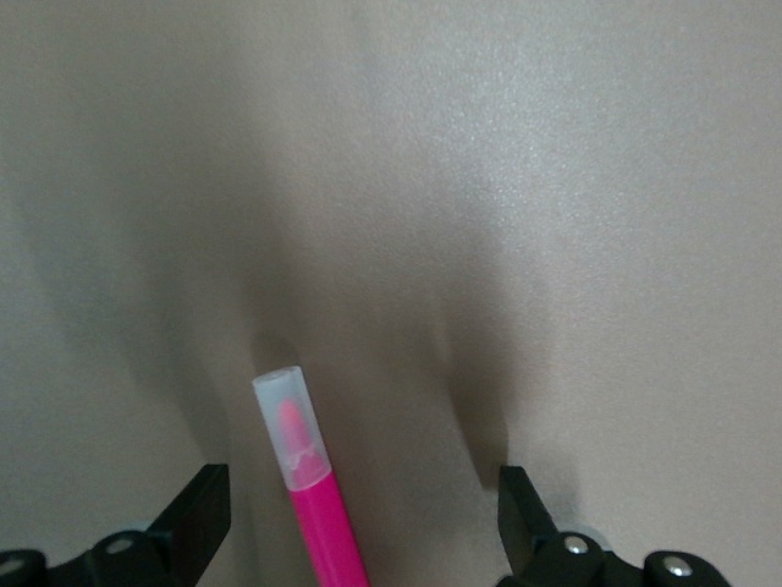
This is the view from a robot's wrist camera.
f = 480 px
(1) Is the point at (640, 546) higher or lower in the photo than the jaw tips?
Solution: Lower
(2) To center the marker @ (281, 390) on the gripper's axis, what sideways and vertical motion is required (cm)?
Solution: Left by 2.3 centimeters / up by 3.7 centimeters
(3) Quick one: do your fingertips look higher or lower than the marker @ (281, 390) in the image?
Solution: Lower
